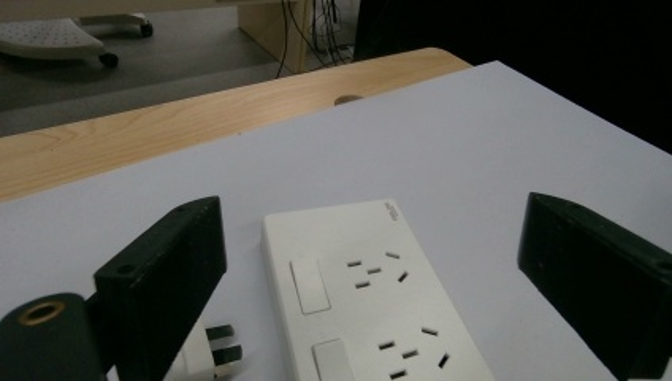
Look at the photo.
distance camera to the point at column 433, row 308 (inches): 6.8
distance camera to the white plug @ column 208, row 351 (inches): 5.3
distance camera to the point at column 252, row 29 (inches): 70.6
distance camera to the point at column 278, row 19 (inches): 60.8
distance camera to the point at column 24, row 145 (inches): 10.4
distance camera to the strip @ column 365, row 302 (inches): 6.6
